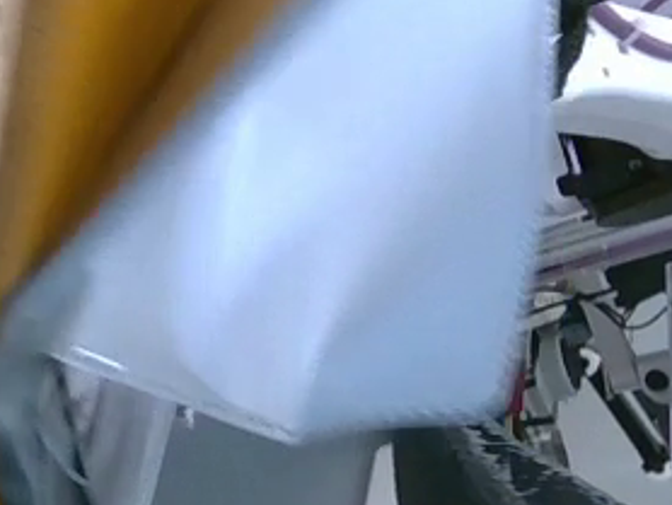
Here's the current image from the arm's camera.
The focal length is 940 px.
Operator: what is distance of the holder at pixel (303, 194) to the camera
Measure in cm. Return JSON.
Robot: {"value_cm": 9.7}
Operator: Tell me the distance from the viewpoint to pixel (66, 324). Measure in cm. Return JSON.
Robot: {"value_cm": 9.3}
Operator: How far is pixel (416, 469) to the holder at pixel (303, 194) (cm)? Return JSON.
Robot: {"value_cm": 4.1}
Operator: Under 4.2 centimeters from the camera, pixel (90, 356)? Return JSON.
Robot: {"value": false}
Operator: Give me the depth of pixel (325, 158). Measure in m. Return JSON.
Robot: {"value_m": 0.098}
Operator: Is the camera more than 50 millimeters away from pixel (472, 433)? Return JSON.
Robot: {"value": true}
